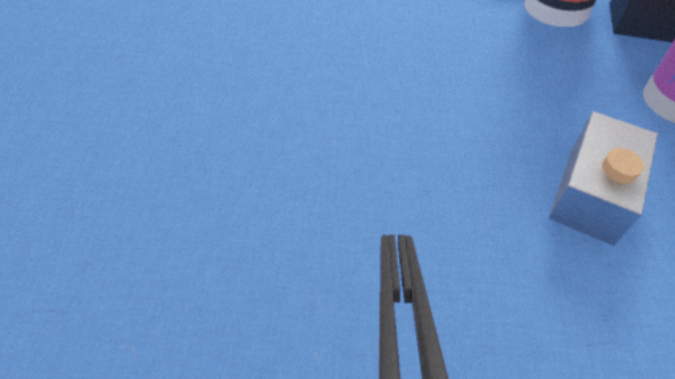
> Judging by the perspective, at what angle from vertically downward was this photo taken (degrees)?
34°
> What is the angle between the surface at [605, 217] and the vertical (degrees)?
0°
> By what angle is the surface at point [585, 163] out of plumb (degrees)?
89°
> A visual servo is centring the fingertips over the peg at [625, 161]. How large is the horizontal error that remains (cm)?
14.7 cm
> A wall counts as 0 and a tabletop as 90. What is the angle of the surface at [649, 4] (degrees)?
0°
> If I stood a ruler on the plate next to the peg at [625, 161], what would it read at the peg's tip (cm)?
0.7 cm
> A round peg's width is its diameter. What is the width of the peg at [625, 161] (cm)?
1.8 cm
